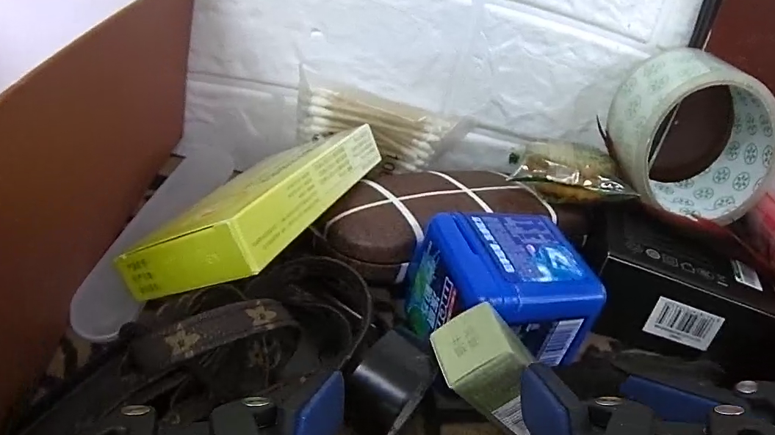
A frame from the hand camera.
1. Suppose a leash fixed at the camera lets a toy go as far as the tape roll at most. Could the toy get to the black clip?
yes
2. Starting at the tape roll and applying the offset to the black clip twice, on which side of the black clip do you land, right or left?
left
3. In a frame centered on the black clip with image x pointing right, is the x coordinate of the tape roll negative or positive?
positive
